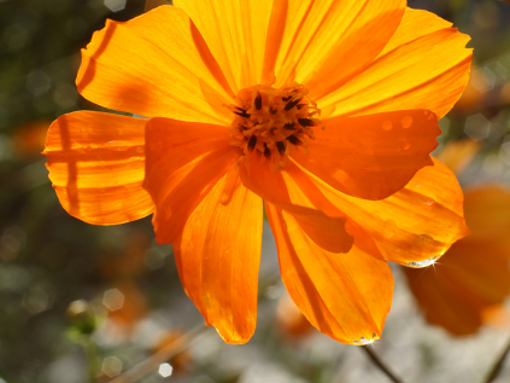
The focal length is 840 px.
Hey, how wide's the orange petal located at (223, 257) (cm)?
~1.1 centimeters
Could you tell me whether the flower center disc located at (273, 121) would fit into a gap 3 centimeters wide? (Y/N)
Y
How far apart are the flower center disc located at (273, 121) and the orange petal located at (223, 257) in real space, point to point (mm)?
~25 millimeters
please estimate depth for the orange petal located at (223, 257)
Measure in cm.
~10.9 centimeters
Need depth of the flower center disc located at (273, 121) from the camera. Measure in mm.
~126 millimeters
